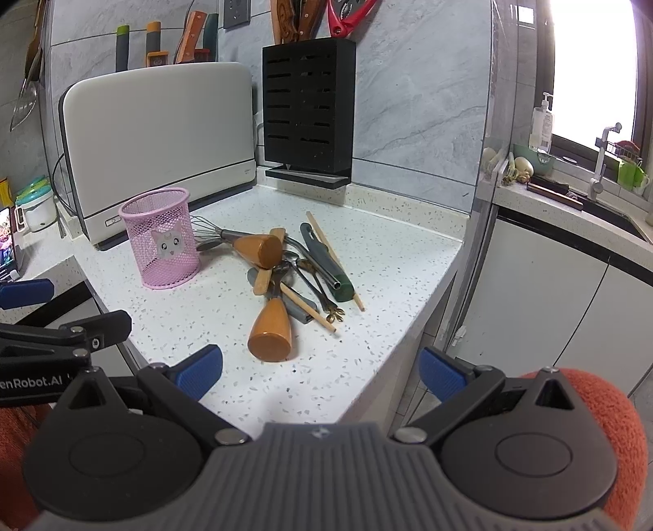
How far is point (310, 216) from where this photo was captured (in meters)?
0.48

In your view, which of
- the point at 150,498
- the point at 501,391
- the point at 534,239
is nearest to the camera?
the point at 150,498

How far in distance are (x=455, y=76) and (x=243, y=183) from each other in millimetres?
456

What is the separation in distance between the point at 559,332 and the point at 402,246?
83.6cm

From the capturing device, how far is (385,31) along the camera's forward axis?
0.34m

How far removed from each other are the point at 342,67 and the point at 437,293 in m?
0.35

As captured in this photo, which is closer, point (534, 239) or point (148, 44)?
point (148, 44)

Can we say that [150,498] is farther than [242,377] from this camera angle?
No

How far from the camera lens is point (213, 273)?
351mm

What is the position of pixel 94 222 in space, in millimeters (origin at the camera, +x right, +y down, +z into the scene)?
(-352, -82, 373)

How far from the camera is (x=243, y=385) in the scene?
0.22 meters

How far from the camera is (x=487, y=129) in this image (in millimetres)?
346

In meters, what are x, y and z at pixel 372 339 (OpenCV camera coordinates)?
(0.046, 0.057, 0.266)

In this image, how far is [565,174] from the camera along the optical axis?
94.1 centimetres

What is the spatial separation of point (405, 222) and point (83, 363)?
46.3cm

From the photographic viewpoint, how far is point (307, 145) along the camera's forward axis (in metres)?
0.47

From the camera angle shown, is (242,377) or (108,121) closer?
(242,377)

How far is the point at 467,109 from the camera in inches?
13.40

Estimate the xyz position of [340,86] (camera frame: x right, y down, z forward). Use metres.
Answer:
(0.028, -0.282, 0.395)

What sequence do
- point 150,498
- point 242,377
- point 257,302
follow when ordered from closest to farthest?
1. point 150,498
2. point 242,377
3. point 257,302

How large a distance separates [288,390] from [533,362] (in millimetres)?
1099

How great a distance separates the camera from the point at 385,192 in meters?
0.48

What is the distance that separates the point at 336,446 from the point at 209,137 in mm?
564
